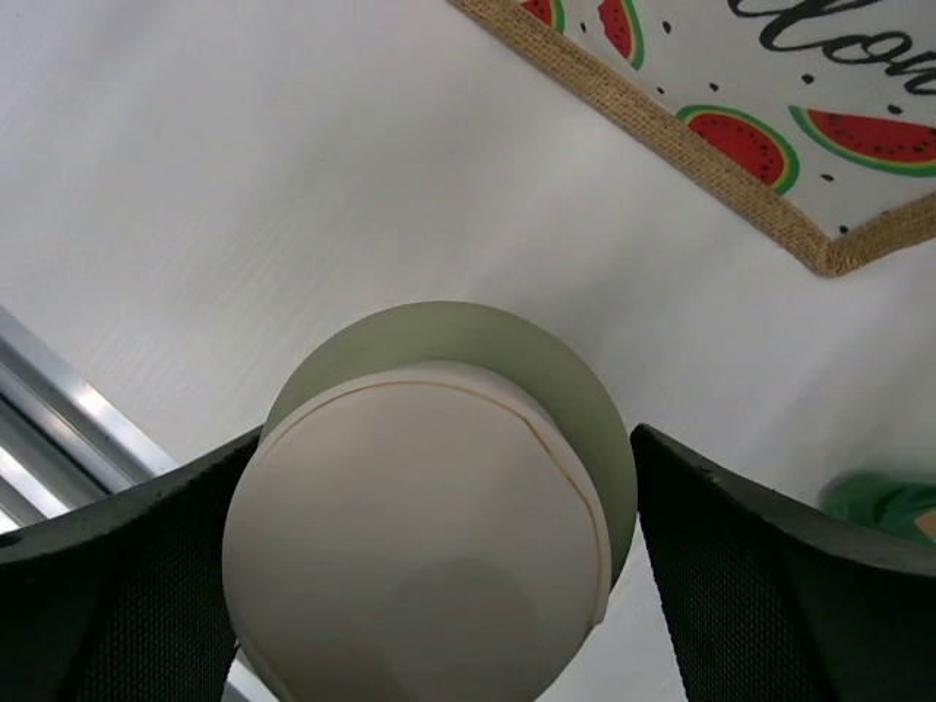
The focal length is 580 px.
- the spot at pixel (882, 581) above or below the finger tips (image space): below
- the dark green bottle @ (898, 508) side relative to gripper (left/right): right
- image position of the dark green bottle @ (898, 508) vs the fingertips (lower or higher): lower
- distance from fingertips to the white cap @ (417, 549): 7.5 centimeters
